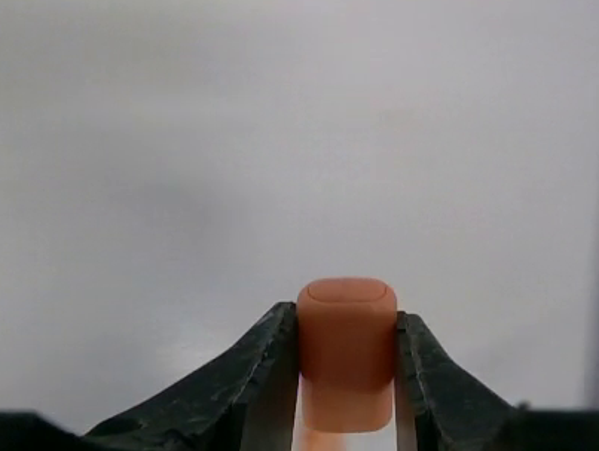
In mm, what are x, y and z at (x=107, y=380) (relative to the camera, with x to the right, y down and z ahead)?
(-92, 75, 292)

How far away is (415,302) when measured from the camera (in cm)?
42.8

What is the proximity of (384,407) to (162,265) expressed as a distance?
0.619 feet

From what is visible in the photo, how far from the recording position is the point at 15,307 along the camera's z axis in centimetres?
26.5

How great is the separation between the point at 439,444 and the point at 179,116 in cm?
26.4

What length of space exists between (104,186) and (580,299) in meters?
0.503

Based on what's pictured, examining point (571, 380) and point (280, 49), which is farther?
point (571, 380)

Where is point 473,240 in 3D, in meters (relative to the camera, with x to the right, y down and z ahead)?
(0.143, 0.012, 0.466)

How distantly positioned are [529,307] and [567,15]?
27.4 centimetres

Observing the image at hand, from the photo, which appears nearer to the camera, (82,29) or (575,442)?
(575,442)

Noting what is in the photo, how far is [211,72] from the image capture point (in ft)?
1.023

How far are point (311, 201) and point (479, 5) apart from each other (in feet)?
0.715

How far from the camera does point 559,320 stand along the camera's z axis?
573 mm

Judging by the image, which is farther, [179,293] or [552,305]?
[552,305]

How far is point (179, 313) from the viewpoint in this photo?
312mm

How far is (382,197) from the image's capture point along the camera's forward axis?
0.397 meters

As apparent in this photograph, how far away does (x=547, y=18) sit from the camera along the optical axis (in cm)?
50.4

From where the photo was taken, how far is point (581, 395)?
61.4cm

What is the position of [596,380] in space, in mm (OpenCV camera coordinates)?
(328, 171, 602)

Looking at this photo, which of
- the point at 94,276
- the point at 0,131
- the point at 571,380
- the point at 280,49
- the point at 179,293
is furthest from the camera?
the point at 571,380

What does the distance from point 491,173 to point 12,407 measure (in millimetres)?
371

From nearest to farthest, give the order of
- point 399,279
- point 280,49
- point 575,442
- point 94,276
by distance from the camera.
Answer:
point 575,442, point 94,276, point 280,49, point 399,279

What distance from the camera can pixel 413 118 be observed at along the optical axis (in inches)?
16.08
